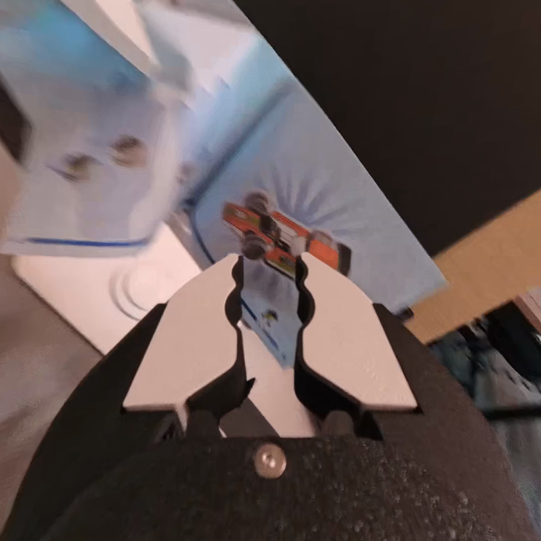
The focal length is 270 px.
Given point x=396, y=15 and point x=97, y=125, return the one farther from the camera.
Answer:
point x=396, y=15
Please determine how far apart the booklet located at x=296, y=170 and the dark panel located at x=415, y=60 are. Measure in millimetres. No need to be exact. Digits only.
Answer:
80
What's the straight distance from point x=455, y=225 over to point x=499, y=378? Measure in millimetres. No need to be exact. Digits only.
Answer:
3066
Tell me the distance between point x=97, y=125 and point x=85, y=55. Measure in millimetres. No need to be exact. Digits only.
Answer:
24
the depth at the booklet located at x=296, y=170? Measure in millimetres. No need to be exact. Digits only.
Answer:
162
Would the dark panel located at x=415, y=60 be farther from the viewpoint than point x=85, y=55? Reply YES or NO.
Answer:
YES
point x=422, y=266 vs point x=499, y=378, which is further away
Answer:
point x=499, y=378
